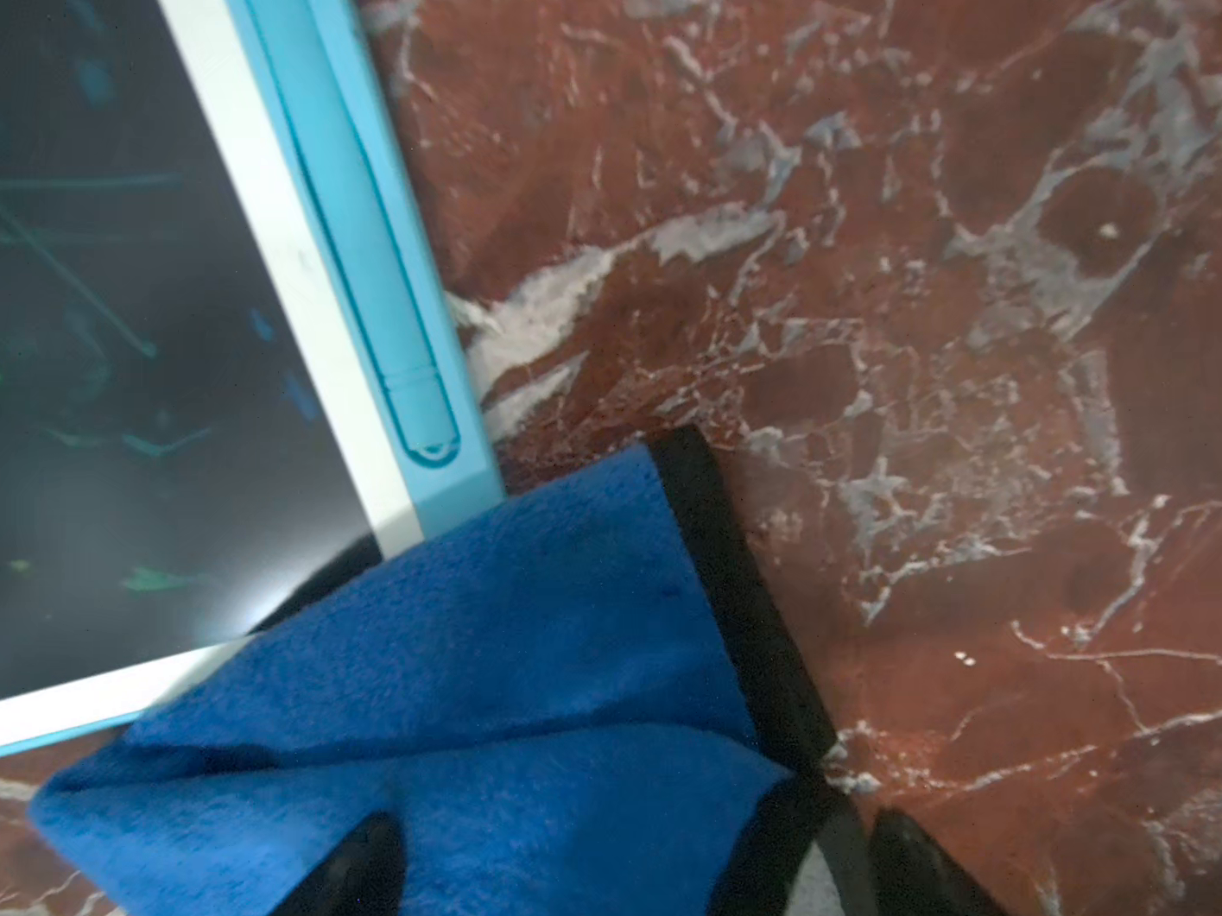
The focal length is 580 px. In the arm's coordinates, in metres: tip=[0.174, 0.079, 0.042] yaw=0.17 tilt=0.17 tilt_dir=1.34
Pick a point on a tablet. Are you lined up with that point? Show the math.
Tablet: at (148, 412)
Spot straight below the gripper: (636, 832)
Error right in the picture ≈ -0.082 m
Error up in the picture ≈ 0.061 m
Picture right, in the arm's axes = (cos(yaw), sin(yaw)) = (cos(0.17), sin(0.17)) = (0.986, 0.169)
Picture up, in the arm's axes = (-sin(yaw), cos(yaw)) = (-0.169, 0.986)
Move = error right × picture right + error up × picture up = -0.082 × (0.986, 0.169) + 0.061 × (-0.169, 0.986) = (-0.091, 0.046) m
New position = tip + move = (0.174, 0.079) + (-0.091, 0.046) = (0.083, 0.125) m
Distance to move = √((-0.091)² + 0.046²) = 0.102 m
Lined up (within 0.02 m)? 0.102 ≥ 0.02, so no
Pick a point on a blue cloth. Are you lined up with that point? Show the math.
Blue cloth: at (505, 696)
Spot straight below the gripper: (636, 832)
Error right in the picture ≈ -0.023 m
Error up in the picture ≈ 0.016 m
Picture right, in the arm's axes = (cos(yaw), sin(yaw)) = (cos(0.17), sin(0.17)) = (0.986, 0.169)
Picture up, in the arm's axes = (-sin(yaw), cos(yaw)) = (-0.169, 0.986)
Move = error right × picture right + error up × picture up = -0.023 × (0.986, 0.169) + 0.016 × (-0.169, 0.986) = (-0.025, 0.012) m
New position = tip + move = (0.174, 0.079) + (-0.025, 0.012) = (0.149, 0.091) m
Distance to move = √((-0.025)² + 0.012²) = 0.028 m
Lined up (within 0.02 m)? 0.028 ≥ 0.02, so no
